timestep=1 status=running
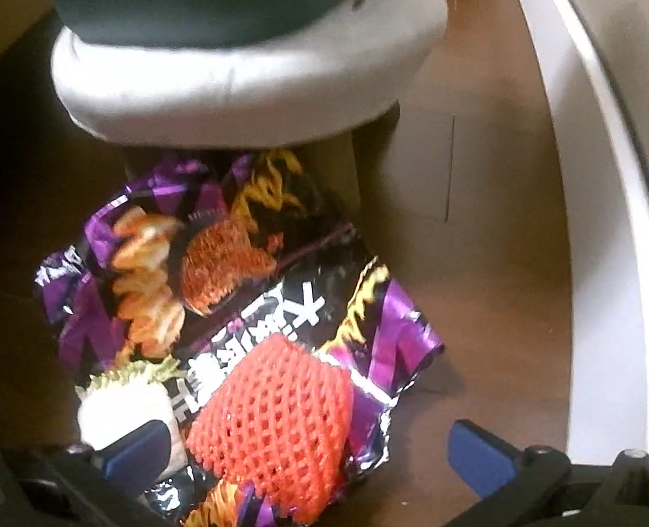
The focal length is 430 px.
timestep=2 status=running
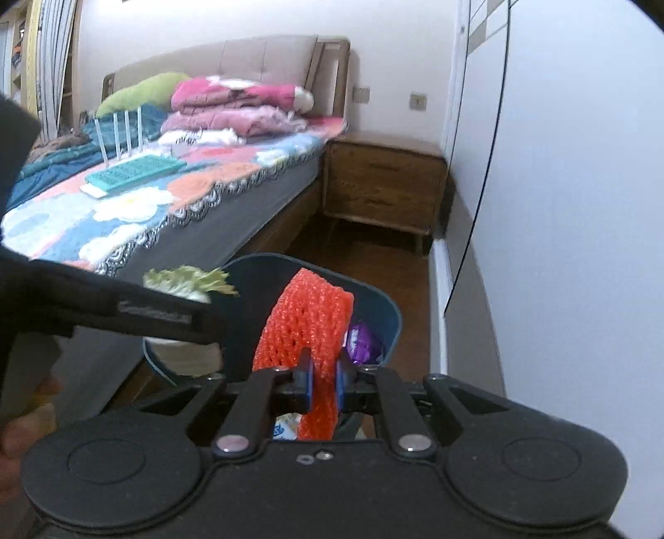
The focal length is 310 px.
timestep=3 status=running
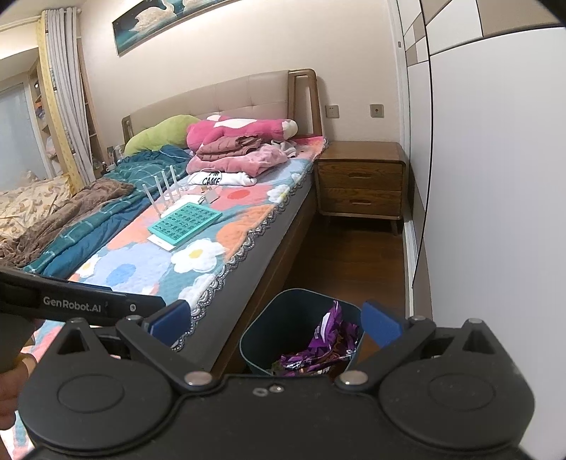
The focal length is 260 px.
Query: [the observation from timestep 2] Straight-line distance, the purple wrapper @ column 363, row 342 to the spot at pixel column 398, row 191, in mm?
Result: around 979 mm
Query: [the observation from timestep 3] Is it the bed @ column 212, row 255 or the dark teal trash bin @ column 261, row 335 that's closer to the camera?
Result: the dark teal trash bin
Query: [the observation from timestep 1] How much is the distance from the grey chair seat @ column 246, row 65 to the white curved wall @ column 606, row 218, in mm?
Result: around 230 mm
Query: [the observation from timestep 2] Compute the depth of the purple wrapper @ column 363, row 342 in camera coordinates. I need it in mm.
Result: around 327 mm
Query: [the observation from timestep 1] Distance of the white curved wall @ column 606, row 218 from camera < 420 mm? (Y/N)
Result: Y
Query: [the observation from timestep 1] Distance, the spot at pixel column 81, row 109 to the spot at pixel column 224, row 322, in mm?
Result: around 157 mm
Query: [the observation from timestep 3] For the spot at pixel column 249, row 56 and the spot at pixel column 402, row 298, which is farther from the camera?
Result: the spot at pixel column 249, row 56
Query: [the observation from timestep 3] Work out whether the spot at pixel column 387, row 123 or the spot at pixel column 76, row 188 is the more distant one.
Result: the spot at pixel column 76, row 188
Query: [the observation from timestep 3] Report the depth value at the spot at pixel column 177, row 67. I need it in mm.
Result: around 1536 mm
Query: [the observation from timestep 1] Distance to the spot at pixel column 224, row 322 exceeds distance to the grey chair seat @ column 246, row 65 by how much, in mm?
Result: around 78 mm
